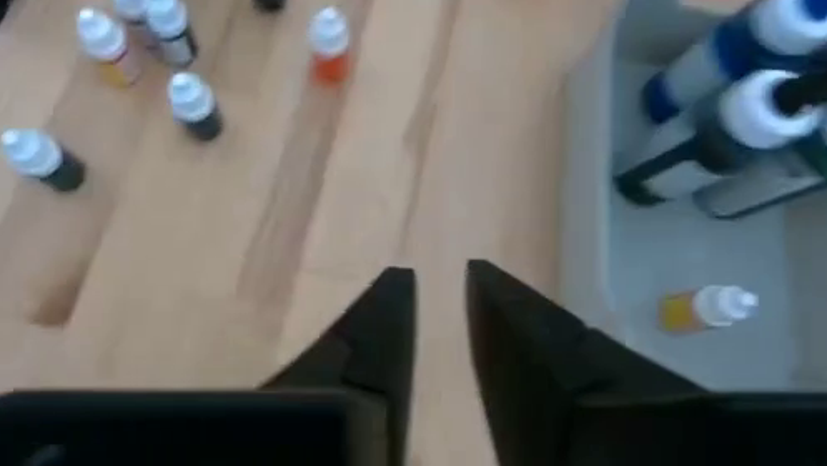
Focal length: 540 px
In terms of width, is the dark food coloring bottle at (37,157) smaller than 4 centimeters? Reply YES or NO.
YES
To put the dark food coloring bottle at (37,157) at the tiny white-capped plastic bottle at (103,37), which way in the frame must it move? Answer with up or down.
up
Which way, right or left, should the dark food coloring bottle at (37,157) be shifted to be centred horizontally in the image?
right
